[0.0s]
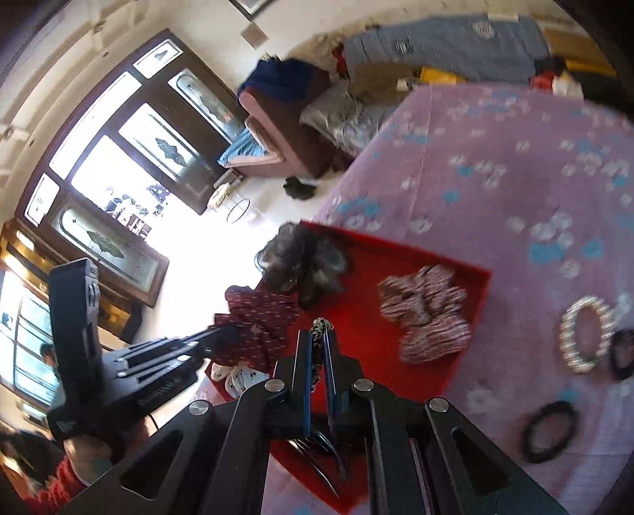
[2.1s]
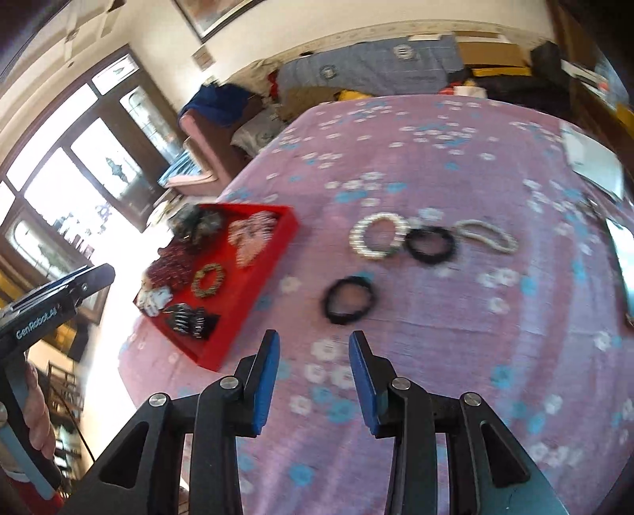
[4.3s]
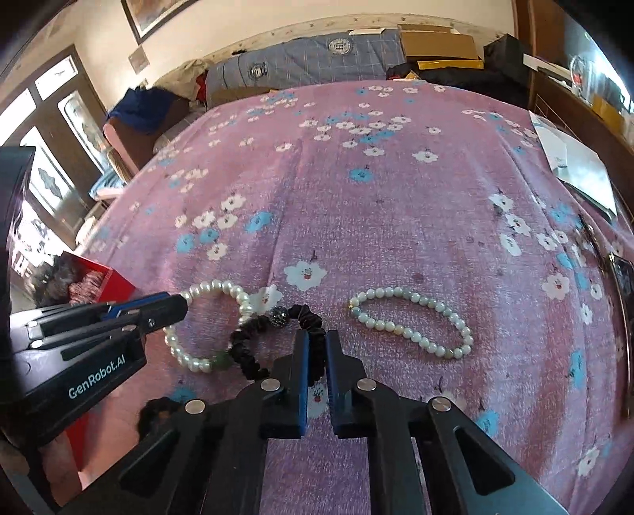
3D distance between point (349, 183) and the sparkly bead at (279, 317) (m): 0.134
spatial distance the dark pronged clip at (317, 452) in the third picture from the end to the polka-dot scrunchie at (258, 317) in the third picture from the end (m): 0.142
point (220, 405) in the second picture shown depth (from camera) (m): 0.063
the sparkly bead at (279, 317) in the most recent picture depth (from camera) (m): 0.143
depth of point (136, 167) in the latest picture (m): 1.249
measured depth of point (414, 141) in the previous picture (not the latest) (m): 0.364
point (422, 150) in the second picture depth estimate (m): 0.341
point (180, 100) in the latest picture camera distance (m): 1.287
